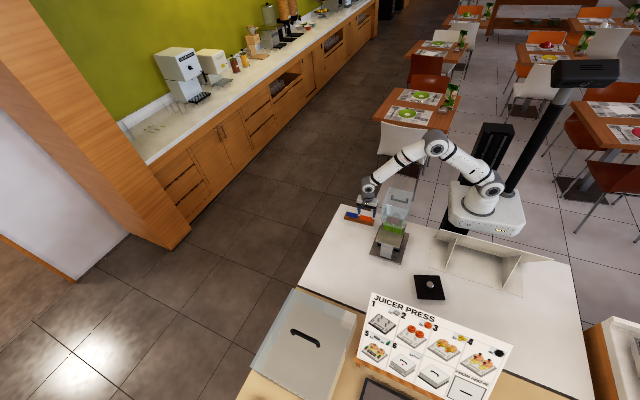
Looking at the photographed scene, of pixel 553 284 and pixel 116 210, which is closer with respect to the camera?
pixel 553 284

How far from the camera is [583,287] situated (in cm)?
197.5

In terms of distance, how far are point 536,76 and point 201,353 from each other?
4170 millimetres

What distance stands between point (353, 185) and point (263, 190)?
1033 millimetres

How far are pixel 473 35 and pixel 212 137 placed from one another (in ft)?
13.878

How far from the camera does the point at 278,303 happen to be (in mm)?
2100

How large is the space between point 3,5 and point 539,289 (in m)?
2.853

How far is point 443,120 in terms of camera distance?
92.76 inches

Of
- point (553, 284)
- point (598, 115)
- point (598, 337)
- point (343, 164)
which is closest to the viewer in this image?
point (598, 337)

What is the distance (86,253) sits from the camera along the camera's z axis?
2.441 metres

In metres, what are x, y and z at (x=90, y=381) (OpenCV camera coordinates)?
(-1.599, 1.264, 1.835)

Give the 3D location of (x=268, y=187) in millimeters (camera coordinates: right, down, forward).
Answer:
(-600, -146, 3068)

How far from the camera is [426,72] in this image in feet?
11.105

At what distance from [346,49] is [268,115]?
2956 millimetres

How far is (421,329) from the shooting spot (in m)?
0.863

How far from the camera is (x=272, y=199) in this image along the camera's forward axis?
2.924 metres

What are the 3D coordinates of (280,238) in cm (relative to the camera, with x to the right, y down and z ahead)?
(-38.1, 37.2, 254.3)

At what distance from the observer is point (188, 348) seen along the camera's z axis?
1.927 meters

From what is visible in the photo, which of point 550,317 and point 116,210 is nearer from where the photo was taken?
point 550,317

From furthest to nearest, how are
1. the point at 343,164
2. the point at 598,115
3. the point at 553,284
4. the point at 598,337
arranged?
the point at 343,164
the point at 598,115
the point at 553,284
the point at 598,337

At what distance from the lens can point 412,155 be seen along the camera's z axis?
118.5 cm

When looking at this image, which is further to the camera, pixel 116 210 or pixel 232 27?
pixel 232 27

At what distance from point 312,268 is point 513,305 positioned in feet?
3.074
